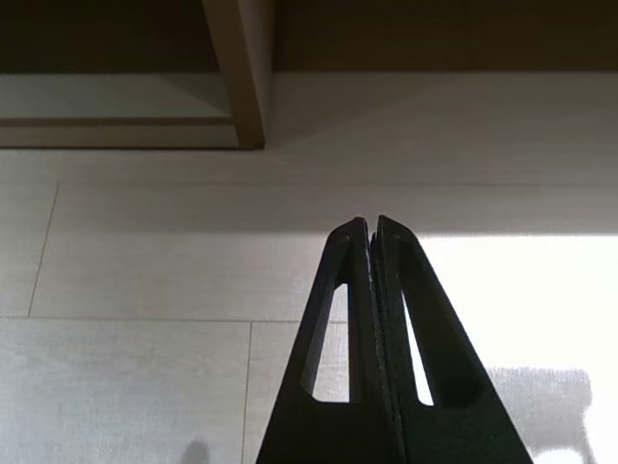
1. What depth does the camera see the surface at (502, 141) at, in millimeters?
Around 788 millimeters.
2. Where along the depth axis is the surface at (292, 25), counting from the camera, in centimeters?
Depth: 88.8 centimeters.
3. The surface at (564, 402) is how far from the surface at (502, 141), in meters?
I'd say 0.357 meters.
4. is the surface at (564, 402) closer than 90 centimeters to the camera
yes
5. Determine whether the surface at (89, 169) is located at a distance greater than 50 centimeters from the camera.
yes
